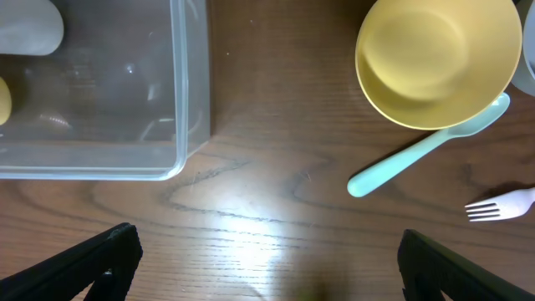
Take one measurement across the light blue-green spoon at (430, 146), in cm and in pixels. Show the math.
Real size ≈ 16.3 cm
Edge pixels: (348, 191), (509, 103)
Size in pixels = √((509 - 348)² + (191 - 103)²) = 183 px
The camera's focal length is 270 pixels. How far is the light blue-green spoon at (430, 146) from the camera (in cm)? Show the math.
Depth = focal length · real size / size in pixels = 270 · 16.3 / 183 = 24.0 cm
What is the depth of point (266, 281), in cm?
30.6
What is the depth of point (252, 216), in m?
0.295
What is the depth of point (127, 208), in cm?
31.0
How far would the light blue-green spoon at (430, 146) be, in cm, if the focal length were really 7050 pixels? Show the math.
Depth = focal length · real size / size in pixels = 7050 · 16.3 / 183 = 628.0 cm
